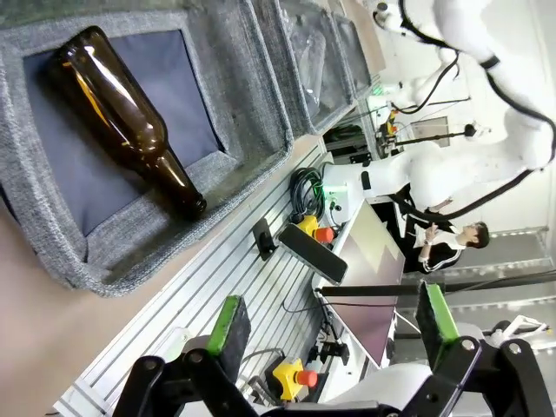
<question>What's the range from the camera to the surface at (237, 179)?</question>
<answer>34.7 centimeters.</answer>
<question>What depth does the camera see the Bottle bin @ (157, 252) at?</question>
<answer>21.2 centimeters.</answer>
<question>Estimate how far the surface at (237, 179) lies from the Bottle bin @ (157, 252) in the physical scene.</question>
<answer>15.6 centimeters.</answer>
